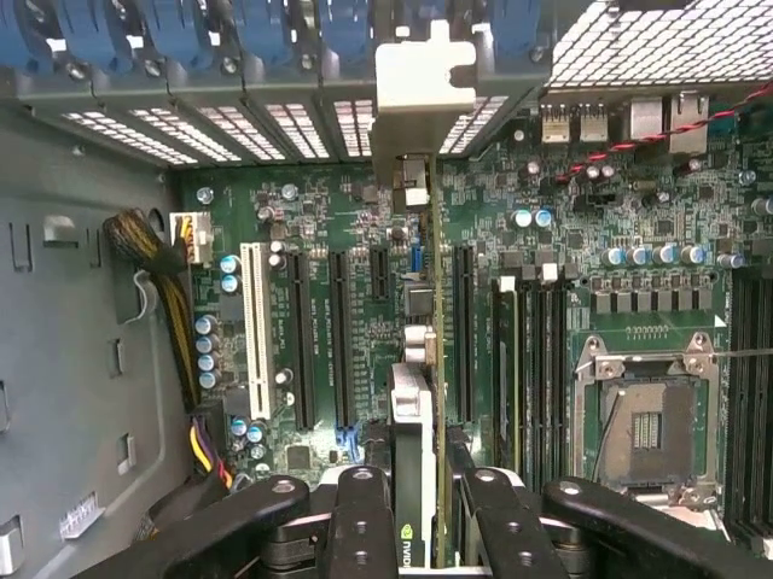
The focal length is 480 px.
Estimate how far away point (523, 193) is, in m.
0.236
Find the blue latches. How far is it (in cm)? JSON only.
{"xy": [244, 35], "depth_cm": 11.2}
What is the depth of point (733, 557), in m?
0.077
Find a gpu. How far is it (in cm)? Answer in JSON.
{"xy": [414, 404], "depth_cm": 13.7}
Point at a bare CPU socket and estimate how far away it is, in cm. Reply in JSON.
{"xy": [645, 421], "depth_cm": 24.6}
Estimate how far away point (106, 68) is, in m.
0.118
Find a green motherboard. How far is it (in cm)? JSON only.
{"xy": [364, 276], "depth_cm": 23.9}
